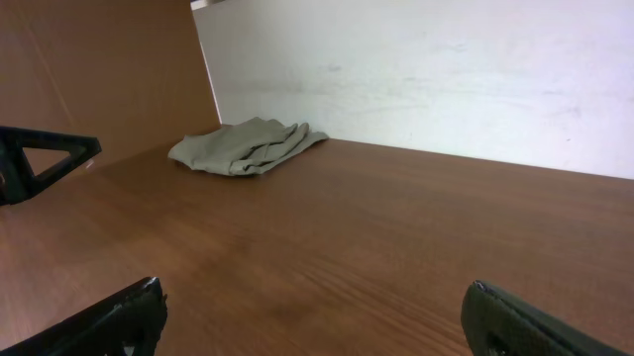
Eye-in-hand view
What's the depth of pixel <65, 29> in this frame? Give it in centimeters.
Answer:
74.7
What's the depth of pixel <243, 97> in this frame? Give it in centimeters.
Answer:
100.2
What's the depth of pixel <367, 31> in this frame? Give it in centimeters.
Answer:
65.3
